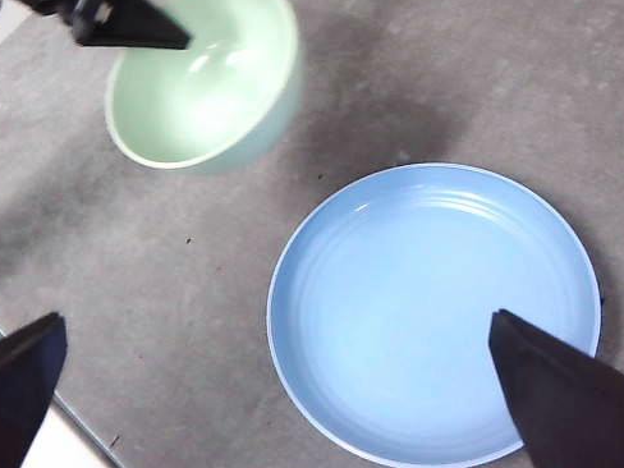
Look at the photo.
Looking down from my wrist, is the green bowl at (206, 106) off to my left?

Yes

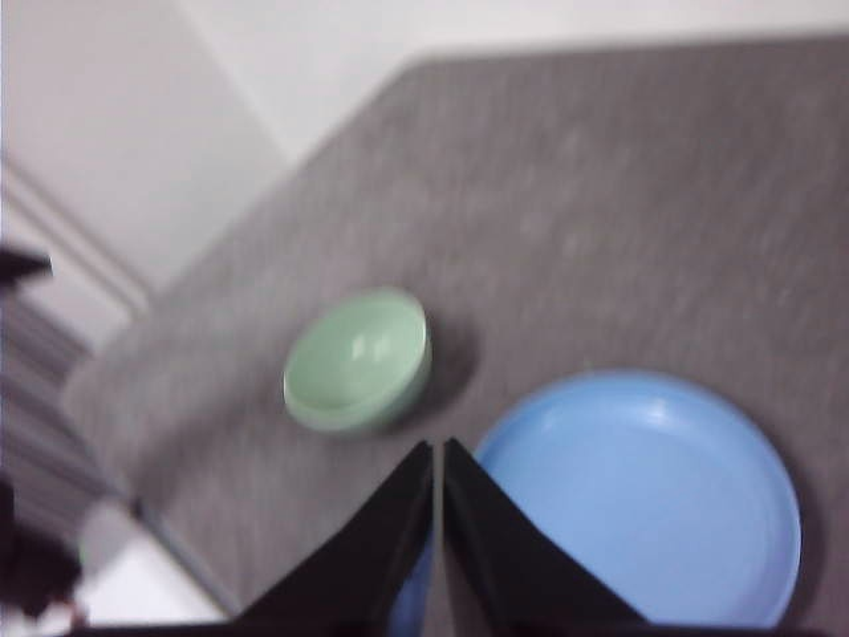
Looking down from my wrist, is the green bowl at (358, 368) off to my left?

Yes

